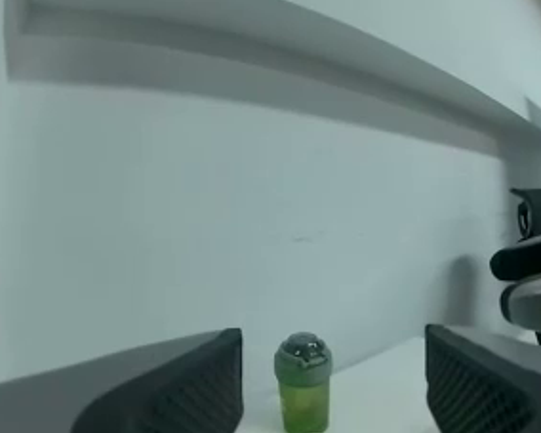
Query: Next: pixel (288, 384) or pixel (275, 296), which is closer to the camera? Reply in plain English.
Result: Between pixel (288, 384) and pixel (275, 296), the one that comes first in depth is pixel (288, 384).
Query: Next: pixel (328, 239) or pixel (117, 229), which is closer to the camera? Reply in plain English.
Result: Between pixel (328, 239) and pixel (117, 229), the one that comes first in depth is pixel (117, 229).
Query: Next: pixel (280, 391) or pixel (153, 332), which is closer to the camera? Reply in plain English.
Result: Between pixel (280, 391) and pixel (153, 332), the one that comes first in depth is pixel (280, 391).
